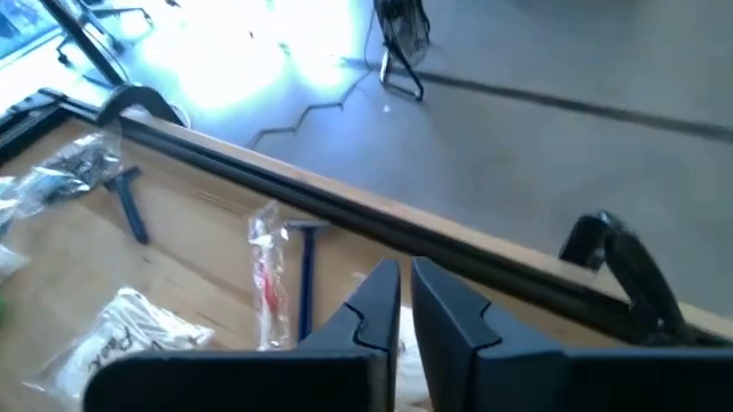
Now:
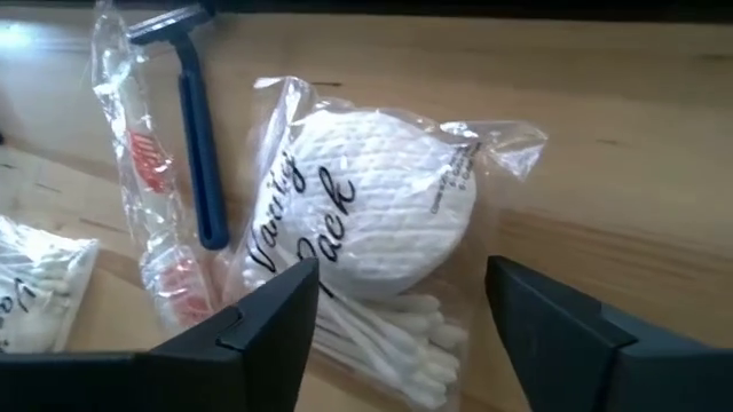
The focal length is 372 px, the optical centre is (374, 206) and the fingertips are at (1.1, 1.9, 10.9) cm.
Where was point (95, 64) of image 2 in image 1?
[253, 226]
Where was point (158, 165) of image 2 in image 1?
[279, 298]
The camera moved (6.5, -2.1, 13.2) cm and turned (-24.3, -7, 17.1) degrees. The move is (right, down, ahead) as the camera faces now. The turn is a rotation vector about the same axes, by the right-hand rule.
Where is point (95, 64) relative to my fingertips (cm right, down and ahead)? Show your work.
In image 1: (253, 226)
Lens distortion: small
Corrected for the turn = (253, 226) rotated by (24.3, 7, -17.1) degrees = (284, 96)
Disparity in x = 284 - 95 = 189 px
Pixels from centre = 284 - 374 = -90 px
Depth = (focal length * move right - pixels from centre * move ahead) / disparity = (372 * 6.5 - (-90) * 13.2) / 189 = (2418 - (-1188)) / 189 = 3606 / 189 = 19.1 cm
Right of the camera ~ -14.5 cm
Down from the camera ~ -7.4 cm
Offset = (right, down, depth) - fingertips = (-14.5, -7.4, 19.1) - (1.1, 1.9, 10.9) = (-15.6, -9.3, 8.2) cm
Between the fingers? no
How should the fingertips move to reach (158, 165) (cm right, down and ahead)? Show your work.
In image 1: (279, 298)
Lens distortion: small
Corrected for the turn = (279, 298) rotated by (24.3, 7, -17.1) degrees = (334, 156)
Disparity in x = 334 - 158 = 176 px
Pixels from centre = 334 - 374 = -40 px
Depth = (focal length * move right - pixels from centre * move ahead) / disparity = (372 * 6.5 - (-40) * 13.2) / 176 = (2418 - (-528)) / 176 = 2946 / 176 = 16.7 cm
Right of the camera = (x - centre x) * depth / focal length = (158 - 374) * 16.7 / 372 = -9.7 cm
Down from the camera = (y - centre y) * depth / focal length = (165 - 206) * 16.7 / 372 = -1.8 cm
Offset = (right, down, depth) - fingertips = (-9.7, -1.8, 16.7) - (1.1, 1.9, 10.9) = (-10.8, -3.7, 5.8) cm
Between the fingers? no
